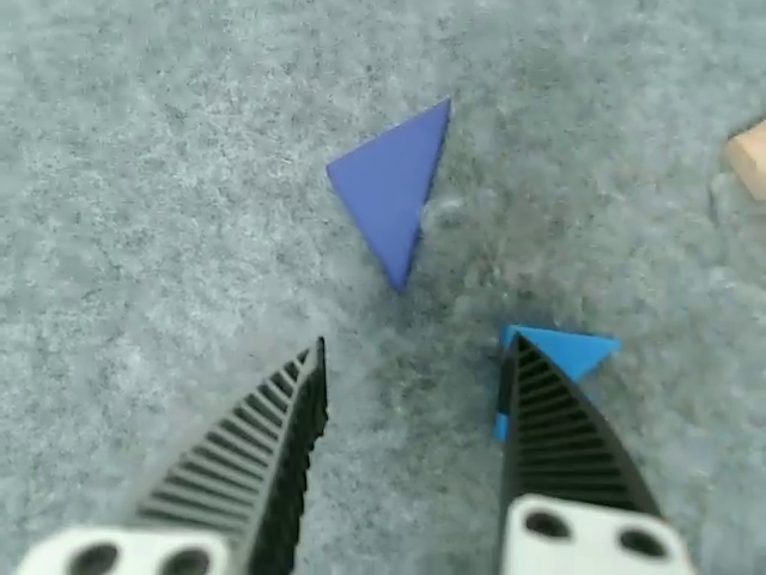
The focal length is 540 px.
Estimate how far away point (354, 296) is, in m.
0.176
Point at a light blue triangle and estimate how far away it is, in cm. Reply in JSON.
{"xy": [576, 352], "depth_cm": 15.2}
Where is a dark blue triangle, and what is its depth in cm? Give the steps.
Pixel: (381, 180)
Edges: (327, 170), (428, 196)
Apparent span = sqrt((428 - 327)**2 + (196 - 170)**2) = 104 px
True span ~ 3.4 cm
Distance from the camera = focal length * true span / apparent span = 540 * 3.4 / 104 = 17.7 cm
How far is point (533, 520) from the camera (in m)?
0.077
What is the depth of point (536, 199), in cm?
18.0
